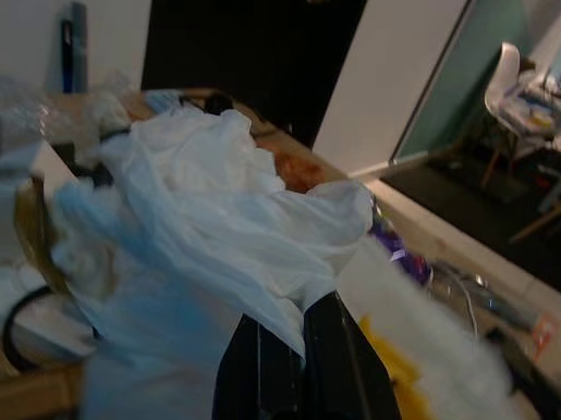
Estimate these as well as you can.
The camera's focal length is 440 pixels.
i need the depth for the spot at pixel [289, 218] 10.9 cm
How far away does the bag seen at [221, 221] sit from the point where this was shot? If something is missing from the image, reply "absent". 10.0 cm
